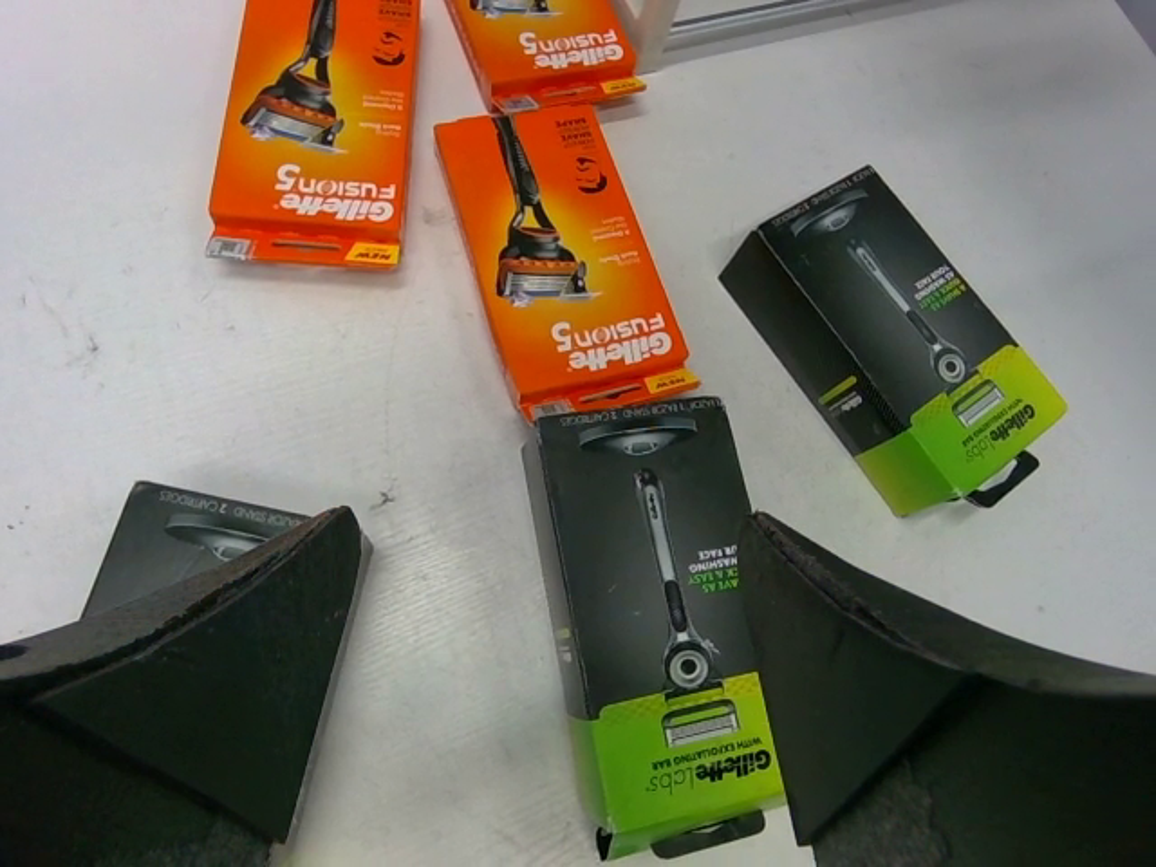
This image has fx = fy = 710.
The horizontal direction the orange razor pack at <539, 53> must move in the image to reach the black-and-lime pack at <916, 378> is right.
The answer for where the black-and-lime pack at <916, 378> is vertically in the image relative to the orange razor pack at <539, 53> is down.
